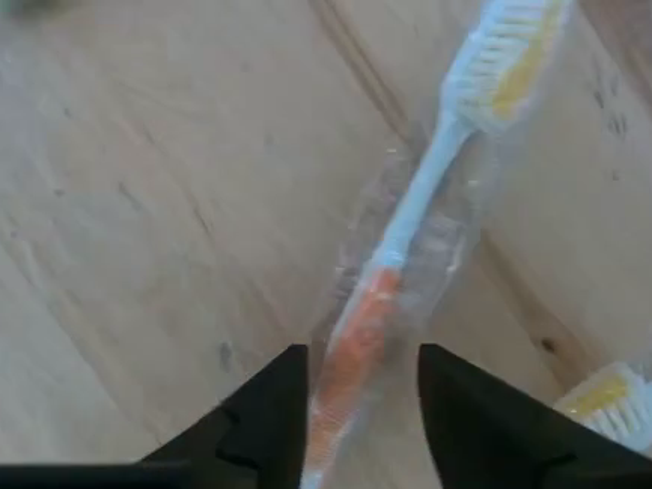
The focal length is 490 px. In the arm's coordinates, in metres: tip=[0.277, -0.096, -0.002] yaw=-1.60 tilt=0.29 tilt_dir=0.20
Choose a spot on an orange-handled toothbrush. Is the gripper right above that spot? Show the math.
Orange-handled toothbrush: pixel (390, 283)
Where the gripper would land: (360, 353)
Offset right in the picture ~ 0.007 m
Offset up in the picture ~ 0.017 m
Picture right, in the arm's axes = (cos(yaw), sin(yaw)) = (cos(-1.60), sin(-1.60)) = (-0.029, -1.000)
Picture up, in the arm's axes = (-sin(yaw), cos(yaw)) = (1.000, -0.029)
Move = offset right * picture right + offset up * picture up = 0.007 * (-0.029, -1.000) + 0.017 * (1.000, -0.029) = (0.017, -0.007) m
New position = tip + move = (0.277, -0.096) + (0.017, -0.007) = (0.294, -0.103) m
Distance to move = sqrt(0.017**2 + (-0.007)**2) = 0.018 m
Lined up (within 0.02 m)? 0.018 < 0.02, so yes
